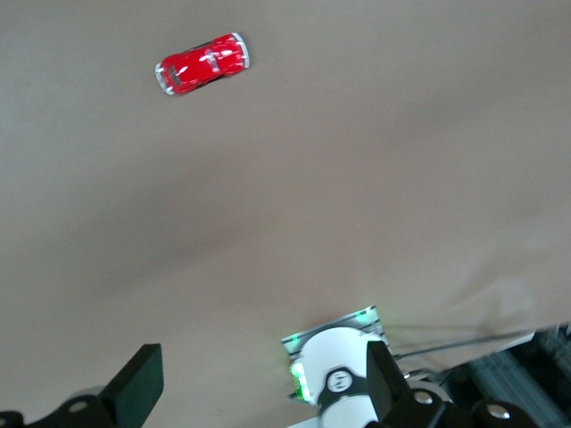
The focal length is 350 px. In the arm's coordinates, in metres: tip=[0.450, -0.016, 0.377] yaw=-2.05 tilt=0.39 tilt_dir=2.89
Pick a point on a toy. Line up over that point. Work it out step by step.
Toy: at (183, 71)
Spot straight below the gripper: (255, 143)
Gap right in the picture ≈ -0.084 m
Gap up in the picture ≈ 0.102 m
Picture right, in the arm's axes = (cos(yaw), sin(yaw)) = (cos(-2.05), sin(-2.05)) = (-0.461, -0.887)
Picture up, in the arm's axes = (-sin(yaw), cos(yaw)) = (0.887, -0.461)
Move = gap right × picture right + gap up × picture up = -0.084 × (-0.461, -0.887) + 0.102 × (0.887, -0.461) = (0.129, 0.027) m
New position = tip + move = (0.450, -0.016) + (0.129, 0.027) = (0.579, 0.011) m
Length of the move = √(0.129² + 0.027²) = 0.132 m
Already lined up (within 0.02 m)? 0.132 ≥ 0.02, so no
